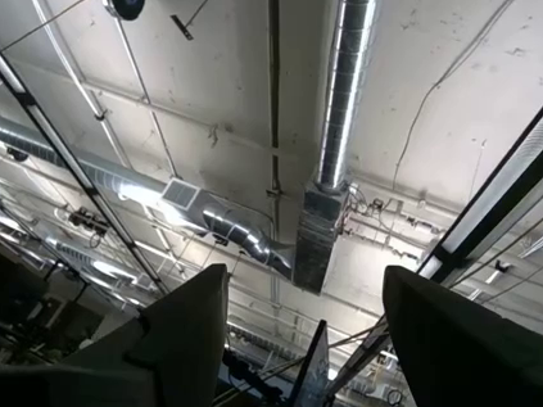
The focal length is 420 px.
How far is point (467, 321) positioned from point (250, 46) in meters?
2.453

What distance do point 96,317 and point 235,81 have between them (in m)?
3.511

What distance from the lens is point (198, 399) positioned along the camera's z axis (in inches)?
2.97

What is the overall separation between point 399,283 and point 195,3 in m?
2.465

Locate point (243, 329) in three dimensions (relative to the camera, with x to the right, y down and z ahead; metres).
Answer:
(-0.379, 1.686, 5.548)

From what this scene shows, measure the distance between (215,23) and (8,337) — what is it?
358.1cm

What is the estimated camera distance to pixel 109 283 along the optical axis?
5.347m

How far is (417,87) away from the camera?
7.025ft

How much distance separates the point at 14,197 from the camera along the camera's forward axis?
16.976 feet

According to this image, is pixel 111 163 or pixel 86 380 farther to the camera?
pixel 111 163

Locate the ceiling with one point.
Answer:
[304, 347]

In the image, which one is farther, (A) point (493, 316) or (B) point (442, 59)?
(B) point (442, 59)

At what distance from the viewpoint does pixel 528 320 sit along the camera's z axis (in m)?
3.383

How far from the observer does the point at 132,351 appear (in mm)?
61

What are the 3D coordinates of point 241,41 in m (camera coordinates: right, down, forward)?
(-0.166, -0.910, 2.347)

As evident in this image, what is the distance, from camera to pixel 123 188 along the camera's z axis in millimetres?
4007

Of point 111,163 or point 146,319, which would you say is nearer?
point 146,319

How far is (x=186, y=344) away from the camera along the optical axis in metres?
0.068
